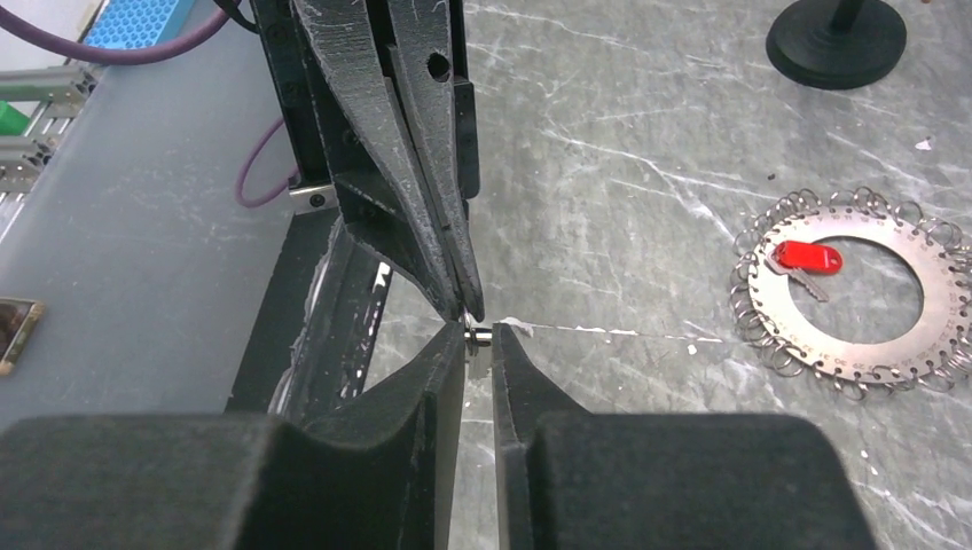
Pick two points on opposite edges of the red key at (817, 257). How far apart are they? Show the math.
True span ≈ 5.0 cm
Endpoints: (774, 252), (842, 261)
Apparent span = √((842 − 774)² + (261 − 252)²) = 69 px
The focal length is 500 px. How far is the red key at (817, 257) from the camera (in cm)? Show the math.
Depth = focal length × true span / apparent span = 500 × 5.0 / 69 = 36.2 cm
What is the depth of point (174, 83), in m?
0.637
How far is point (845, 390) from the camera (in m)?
0.338
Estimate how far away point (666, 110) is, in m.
0.467
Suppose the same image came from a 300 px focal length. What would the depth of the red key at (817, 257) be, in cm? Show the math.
Depth = focal length × true span / apparent span = 300 × 5.0 / 69 = 21.7 cm
